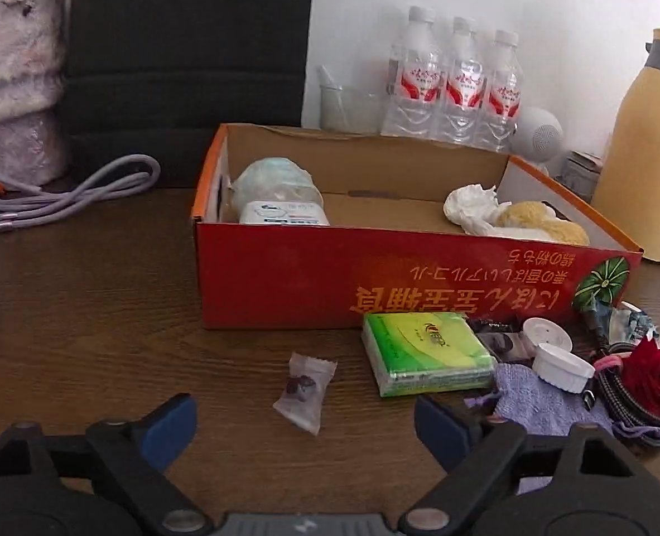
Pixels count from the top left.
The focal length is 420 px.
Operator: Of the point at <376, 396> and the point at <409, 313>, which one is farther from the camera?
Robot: The point at <409, 313>.
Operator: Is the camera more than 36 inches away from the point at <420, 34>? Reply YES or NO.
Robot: NO.
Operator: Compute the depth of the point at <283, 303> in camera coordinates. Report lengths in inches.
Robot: 9.1 inches.
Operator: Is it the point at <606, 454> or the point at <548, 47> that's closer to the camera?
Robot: The point at <606, 454>.
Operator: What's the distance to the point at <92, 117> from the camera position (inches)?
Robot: 14.5 inches.
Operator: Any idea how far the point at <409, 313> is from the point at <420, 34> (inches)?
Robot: 14.9 inches.
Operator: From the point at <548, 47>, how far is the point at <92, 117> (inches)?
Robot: 24.4 inches.
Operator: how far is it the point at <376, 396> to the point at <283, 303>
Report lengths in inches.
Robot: 2.9 inches.
